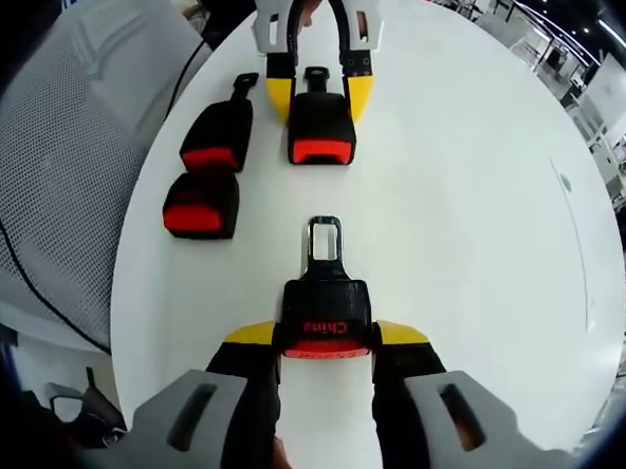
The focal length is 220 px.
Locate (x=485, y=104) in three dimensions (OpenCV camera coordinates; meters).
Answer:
(0.296, -0.224, 0.249)

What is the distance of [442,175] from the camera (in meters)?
0.179

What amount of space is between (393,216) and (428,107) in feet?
0.574

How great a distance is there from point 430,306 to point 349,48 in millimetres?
206

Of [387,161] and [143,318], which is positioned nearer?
[143,318]

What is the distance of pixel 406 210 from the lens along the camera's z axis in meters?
0.163

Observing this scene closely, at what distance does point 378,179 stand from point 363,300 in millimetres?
99

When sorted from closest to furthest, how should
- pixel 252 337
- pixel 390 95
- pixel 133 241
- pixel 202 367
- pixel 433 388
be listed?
1. pixel 433 388
2. pixel 252 337
3. pixel 202 367
4. pixel 133 241
5. pixel 390 95

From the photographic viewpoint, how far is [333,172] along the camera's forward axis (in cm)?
17.2

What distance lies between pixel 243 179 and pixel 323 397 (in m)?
0.168

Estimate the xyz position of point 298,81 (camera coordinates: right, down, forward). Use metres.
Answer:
(-0.017, -0.176, 0.216)

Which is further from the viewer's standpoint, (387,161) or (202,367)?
(387,161)

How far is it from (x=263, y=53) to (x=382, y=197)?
149 mm

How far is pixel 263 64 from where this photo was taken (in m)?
0.235

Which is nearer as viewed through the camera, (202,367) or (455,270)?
(202,367)

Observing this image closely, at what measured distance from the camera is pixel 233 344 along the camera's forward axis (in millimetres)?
82

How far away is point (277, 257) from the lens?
147 mm

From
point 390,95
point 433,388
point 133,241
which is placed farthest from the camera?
point 390,95

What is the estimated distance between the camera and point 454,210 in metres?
0.166

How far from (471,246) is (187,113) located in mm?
316

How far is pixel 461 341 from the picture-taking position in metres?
0.128

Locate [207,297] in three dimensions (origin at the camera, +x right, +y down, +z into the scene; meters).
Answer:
(-0.071, 0.042, 0.135)

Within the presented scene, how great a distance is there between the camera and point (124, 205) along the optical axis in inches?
6.66
